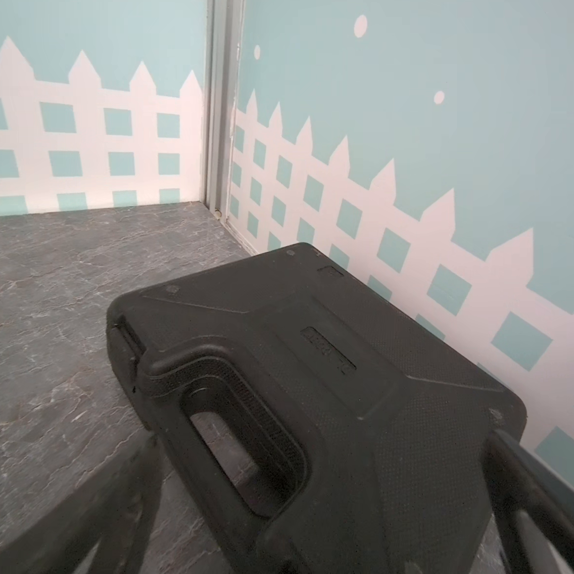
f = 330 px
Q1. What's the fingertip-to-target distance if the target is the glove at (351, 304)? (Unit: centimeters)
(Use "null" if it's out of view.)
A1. null

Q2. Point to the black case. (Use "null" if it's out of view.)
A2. (319, 372)

